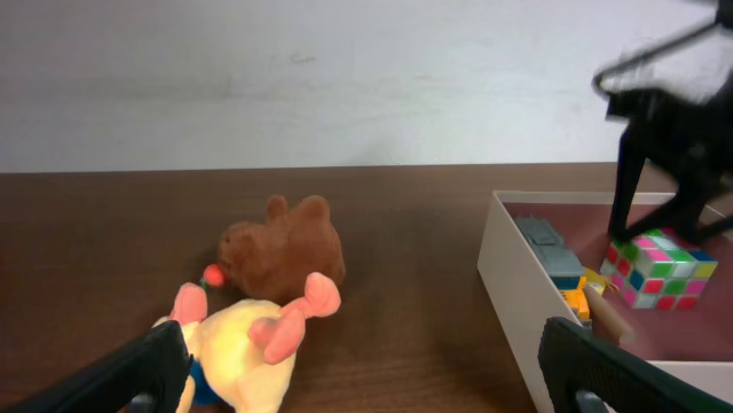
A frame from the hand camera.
**If the brown plush were mistakenly moved to exactly where the multicoloured puzzle cube @ <657, 269> is, would it shift to the right or left?**
Right

**Imagine showing someone this image flipped left-to-right; which object would they see farther right, the multicoloured puzzle cube @ <657, 269> or the brown plush?**
The brown plush

